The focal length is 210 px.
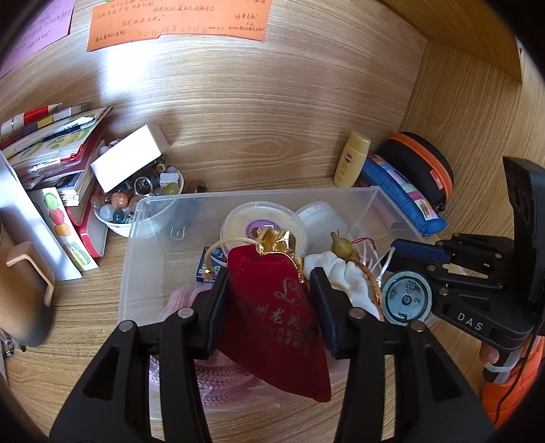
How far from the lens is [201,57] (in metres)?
0.17

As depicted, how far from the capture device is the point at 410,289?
110 mm

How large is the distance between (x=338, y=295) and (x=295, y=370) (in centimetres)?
4.2

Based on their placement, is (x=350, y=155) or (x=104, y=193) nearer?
(x=104, y=193)

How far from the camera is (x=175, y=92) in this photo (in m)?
0.19

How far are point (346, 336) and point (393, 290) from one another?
0.07 metres

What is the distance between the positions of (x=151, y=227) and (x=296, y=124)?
0.774 feet

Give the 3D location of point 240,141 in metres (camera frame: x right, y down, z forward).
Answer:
(-0.044, -0.107, 0.268)

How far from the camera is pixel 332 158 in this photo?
1.167 feet

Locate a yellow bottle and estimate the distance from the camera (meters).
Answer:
(353, 160), 0.313 meters

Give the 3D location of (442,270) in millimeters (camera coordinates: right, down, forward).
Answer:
(123, 36, 111)

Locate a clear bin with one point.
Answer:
[150, 211]

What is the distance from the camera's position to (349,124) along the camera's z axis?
1.034 ft

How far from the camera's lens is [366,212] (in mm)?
251

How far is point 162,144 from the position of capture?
183mm

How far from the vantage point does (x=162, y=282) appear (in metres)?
0.18

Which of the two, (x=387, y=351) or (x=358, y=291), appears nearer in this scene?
(x=387, y=351)

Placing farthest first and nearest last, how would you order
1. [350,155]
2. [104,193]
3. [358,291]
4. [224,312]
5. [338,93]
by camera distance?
[350,155] → [338,93] → [104,193] → [358,291] → [224,312]

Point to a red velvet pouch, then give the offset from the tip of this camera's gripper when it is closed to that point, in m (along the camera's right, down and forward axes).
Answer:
(273,314), offset (0.000, 0.010, -0.037)

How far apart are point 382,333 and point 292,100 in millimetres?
282

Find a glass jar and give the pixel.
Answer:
(405, 300)
